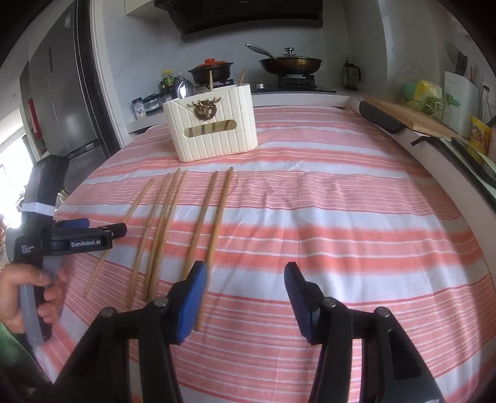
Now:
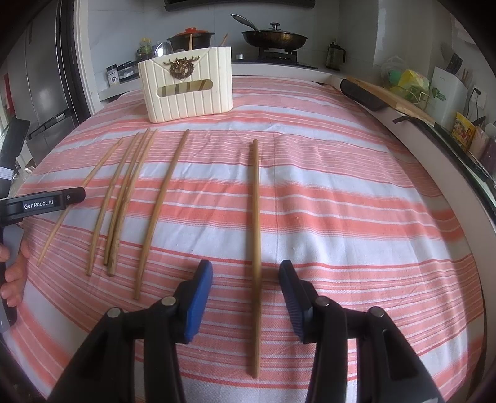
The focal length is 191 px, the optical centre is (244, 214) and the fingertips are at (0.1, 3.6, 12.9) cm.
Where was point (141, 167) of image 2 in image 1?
[175, 209]
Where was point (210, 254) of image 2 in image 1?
[239, 294]
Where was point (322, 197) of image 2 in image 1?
[342, 237]
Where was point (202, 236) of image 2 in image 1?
[232, 278]
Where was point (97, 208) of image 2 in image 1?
[135, 247]
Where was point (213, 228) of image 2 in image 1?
[241, 271]
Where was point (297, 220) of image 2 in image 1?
[317, 262]
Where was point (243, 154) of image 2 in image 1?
[269, 197]
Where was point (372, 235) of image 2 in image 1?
[388, 270]
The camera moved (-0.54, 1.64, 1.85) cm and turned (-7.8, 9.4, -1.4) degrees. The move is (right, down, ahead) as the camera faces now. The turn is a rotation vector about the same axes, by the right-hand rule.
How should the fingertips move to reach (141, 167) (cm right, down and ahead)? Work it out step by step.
Same point in image 1: (175, 209)
Lens distortion: too large to triangulate
Depth ≈ 20.2 cm
Right of the camera ≈ -12.5 cm
Down from the camera ≈ -5.7 cm
Offset = (right, down, depth) − fingertips = (-12.5, -5.7, 20.2) − (0.1, 3.6, 12.9) = (-12.6, -9.3, 7.3) cm
If I closed now, would that point be between the fingertips? no
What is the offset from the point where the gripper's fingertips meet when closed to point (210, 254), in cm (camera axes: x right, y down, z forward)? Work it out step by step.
Same point in image 1: (239, 294)
Lens distortion: too large to triangulate
Depth ≈ 13.2 cm
Right of the camera = (x − centre x) × depth ÷ focal length = (210 − 244) × 13.2 ÷ 191 = -2.3 cm
Down from the camera = (y − centre y) × depth ÷ focal length = (254 − 214) × 13.2 ÷ 191 = 2.8 cm
Offset = (right, down, depth) − fingertips = (-2.3, 2.8, 13.2) − (0.1, 3.6, 12.9) = (-2.4, -0.8, 0.3) cm
If I closed now, would that point be between the fingertips? maybe
